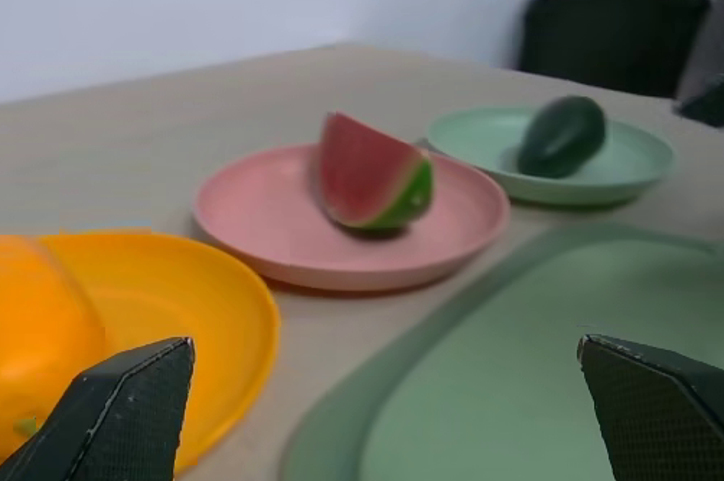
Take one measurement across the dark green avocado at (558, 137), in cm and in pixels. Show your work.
Real size ≈ 5.6 cm
Edges: (524, 137), (605, 137)
Size in the image = 605 − 524 = 81 px
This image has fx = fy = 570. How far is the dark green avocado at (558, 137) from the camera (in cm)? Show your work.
Distance from the camera = focal length × real size / size in the image = 570 × 5.6 / 81 = 39.4 cm
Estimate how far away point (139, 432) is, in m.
0.078
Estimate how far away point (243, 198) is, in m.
0.378
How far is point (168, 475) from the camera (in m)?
0.089
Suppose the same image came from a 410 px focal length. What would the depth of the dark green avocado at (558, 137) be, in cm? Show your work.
Distance from the camera = focal length × real size / size in the image = 410 × 5.6 / 81 = 28.3 cm
